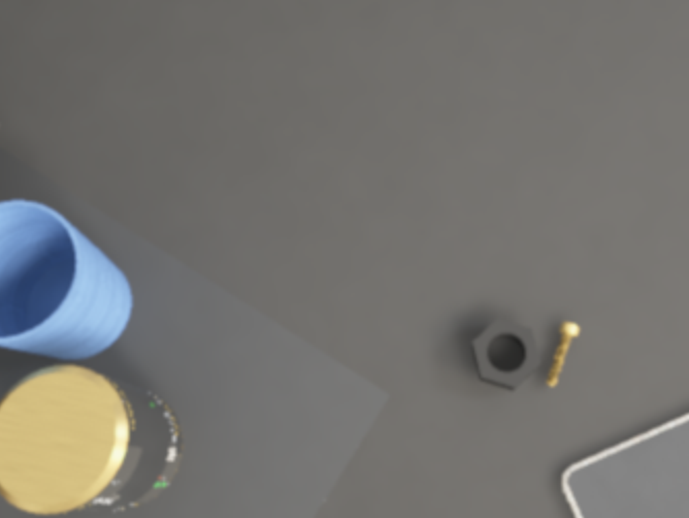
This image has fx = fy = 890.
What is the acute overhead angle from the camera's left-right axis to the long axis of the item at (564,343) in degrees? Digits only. 67
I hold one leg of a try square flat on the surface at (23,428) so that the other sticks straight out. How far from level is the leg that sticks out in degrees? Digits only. 90
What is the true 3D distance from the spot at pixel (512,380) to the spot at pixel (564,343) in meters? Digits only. 0.04
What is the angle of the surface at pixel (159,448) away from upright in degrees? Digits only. 0
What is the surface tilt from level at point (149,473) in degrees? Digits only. 90
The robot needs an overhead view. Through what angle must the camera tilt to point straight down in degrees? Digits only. 16
